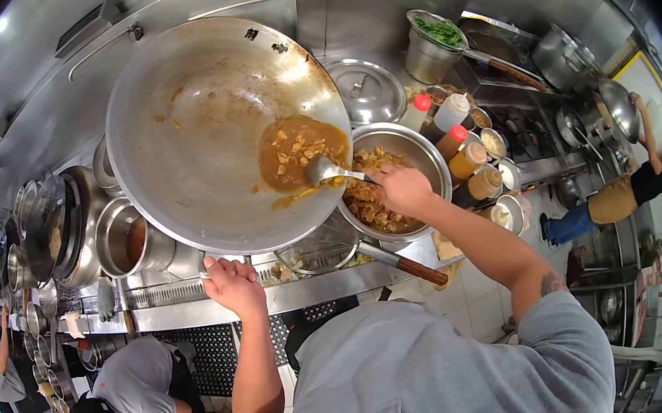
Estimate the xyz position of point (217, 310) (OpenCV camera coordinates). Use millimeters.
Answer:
(-318, 290, 610)

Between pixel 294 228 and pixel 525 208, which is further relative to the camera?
pixel 525 208

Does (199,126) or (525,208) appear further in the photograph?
(525,208)

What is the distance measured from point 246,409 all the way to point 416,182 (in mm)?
503

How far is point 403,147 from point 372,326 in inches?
23.35

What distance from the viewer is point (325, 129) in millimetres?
622

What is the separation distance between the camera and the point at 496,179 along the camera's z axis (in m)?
0.533

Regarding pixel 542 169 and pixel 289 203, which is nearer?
pixel 289 203

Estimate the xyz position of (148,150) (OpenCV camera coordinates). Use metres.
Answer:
(-0.358, -0.118, 0.390)

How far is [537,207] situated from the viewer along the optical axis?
1.508m

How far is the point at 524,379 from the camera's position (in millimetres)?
132

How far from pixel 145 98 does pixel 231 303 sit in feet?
1.413

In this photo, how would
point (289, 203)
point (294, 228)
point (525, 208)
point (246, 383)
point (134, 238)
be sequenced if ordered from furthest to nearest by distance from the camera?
point (525, 208) > point (134, 238) > point (289, 203) > point (294, 228) > point (246, 383)

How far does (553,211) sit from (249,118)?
2.216 metres

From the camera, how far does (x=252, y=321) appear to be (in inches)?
13.34

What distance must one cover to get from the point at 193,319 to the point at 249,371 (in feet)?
1.271

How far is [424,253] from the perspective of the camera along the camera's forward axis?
0.689 m

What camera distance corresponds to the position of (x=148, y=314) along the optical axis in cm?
60.1

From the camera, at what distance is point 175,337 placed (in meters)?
1.187

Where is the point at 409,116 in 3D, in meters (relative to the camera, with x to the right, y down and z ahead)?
(0.244, -0.282, 0.719)

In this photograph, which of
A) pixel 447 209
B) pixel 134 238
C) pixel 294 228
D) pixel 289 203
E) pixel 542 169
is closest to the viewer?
pixel 447 209

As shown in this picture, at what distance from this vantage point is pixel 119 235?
583 mm

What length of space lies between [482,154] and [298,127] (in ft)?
1.626
